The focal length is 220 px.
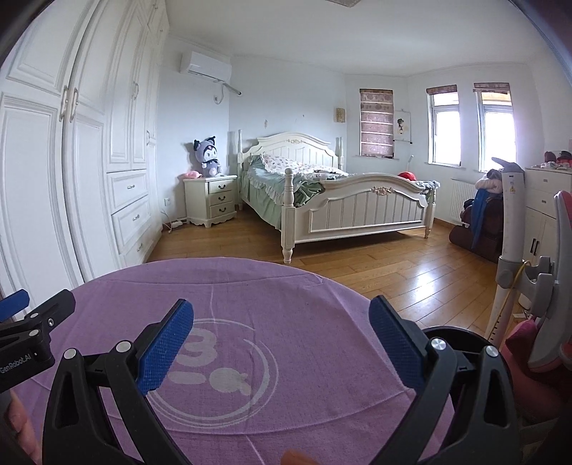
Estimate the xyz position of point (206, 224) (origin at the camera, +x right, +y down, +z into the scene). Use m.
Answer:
(-0.896, -0.173, 2.563)

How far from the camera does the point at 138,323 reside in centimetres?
23.2

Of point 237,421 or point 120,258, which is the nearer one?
point 237,421

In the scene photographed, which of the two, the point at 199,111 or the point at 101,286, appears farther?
the point at 199,111

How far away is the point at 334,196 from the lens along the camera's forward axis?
5.427 ft

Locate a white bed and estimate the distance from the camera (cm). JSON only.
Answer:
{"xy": [340, 200], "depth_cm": 168.4}

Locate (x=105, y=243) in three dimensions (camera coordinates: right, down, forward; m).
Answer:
(-0.891, 0.020, 0.863)

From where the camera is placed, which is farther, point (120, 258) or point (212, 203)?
point (212, 203)

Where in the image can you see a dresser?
[547,200]

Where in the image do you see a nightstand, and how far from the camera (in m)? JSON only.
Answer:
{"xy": [211, 200], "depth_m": 2.545}

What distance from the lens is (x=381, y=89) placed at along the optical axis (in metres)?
3.123

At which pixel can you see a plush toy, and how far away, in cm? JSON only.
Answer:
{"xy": [209, 157], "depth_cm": 264.9}

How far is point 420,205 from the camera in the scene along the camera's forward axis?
6.759ft

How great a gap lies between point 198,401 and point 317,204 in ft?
5.156

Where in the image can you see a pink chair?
(547,322)

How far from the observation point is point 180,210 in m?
2.612

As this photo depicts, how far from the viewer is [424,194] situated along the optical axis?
6.674 ft

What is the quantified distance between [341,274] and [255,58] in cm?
361.0

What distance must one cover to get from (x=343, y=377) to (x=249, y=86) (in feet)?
12.552

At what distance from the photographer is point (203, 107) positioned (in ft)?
8.316

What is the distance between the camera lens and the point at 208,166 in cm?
264.1

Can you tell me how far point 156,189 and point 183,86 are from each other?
142.7cm
